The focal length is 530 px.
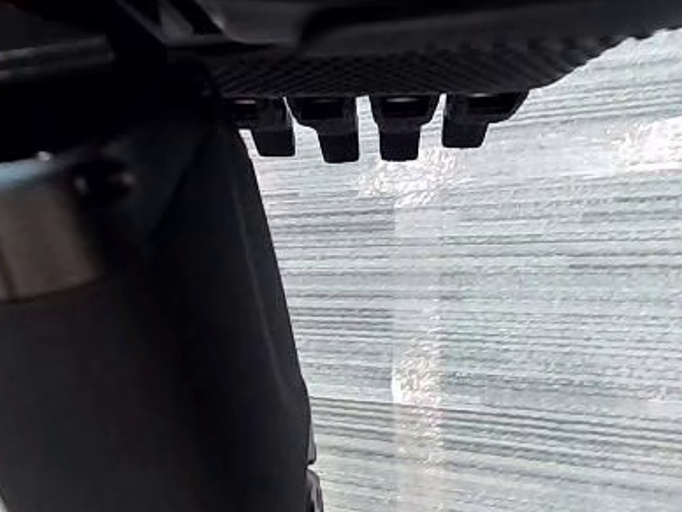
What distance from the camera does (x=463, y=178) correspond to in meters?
0.615

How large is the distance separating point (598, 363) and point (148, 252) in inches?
23.01

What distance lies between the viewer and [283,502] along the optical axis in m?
0.070

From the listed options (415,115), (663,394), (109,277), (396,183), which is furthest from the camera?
(396,183)

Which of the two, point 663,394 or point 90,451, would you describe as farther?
point 663,394

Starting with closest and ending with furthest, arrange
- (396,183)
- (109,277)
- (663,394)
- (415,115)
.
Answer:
(109,277) < (415,115) < (663,394) < (396,183)

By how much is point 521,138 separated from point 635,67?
138 millimetres

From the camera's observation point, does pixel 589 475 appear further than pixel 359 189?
No

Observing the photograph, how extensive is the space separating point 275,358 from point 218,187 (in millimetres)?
23

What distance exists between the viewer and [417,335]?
61.6cm

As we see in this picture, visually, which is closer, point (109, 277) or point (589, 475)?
point (109, 277)

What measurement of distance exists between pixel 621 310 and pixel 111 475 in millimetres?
583

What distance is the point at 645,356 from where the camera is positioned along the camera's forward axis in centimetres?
53.6

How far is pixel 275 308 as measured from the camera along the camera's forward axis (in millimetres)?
75

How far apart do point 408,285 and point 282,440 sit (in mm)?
563

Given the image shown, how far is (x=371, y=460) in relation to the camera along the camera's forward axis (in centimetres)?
62.0

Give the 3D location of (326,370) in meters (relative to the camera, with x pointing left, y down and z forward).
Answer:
(0.018, 0.138, 0.649)

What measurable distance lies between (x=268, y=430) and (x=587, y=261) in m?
0.566

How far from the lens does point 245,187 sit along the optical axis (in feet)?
0.225

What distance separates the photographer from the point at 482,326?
592mm

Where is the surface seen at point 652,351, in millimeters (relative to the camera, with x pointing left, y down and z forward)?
(-312, 94, 535)

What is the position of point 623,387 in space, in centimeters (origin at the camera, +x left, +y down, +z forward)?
(-28.4, 13.2, 54.1)

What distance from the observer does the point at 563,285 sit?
1.864ft
